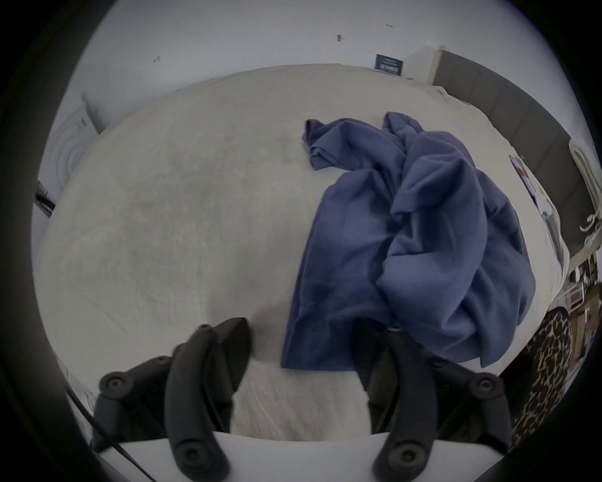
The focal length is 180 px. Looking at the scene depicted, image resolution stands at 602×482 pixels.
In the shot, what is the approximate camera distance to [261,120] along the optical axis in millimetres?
222

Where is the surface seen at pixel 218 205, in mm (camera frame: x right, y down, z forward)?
(-77, -33, 151)

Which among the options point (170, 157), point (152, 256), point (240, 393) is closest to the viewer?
point (240, 393)

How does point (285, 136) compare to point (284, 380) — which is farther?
point (285, 136)

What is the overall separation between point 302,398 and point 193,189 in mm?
211

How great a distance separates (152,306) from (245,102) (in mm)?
364

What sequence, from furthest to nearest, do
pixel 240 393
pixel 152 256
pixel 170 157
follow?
pixel 170 157 > pixel 152 256 > pixel 240 393

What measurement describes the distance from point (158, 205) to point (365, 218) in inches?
8.40

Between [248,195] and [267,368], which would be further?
[248,195]

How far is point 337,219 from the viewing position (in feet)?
0.440

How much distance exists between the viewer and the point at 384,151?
139mm

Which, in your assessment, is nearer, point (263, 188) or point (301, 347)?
point (301, 347)

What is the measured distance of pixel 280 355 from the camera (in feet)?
0.341

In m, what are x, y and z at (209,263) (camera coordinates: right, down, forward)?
(-0.072, 0.017, 0.128)

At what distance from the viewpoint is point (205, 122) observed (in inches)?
9.21

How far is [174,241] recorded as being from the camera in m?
0.135

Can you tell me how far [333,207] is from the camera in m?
0.139

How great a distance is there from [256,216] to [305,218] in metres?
0.041

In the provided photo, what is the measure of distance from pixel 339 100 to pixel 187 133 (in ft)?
0.918

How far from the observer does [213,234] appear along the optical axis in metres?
0.138

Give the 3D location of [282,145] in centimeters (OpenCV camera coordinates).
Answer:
(-2.2, -11.5, 19.0)

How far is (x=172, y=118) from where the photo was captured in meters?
0.270

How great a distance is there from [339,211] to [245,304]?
0.100m
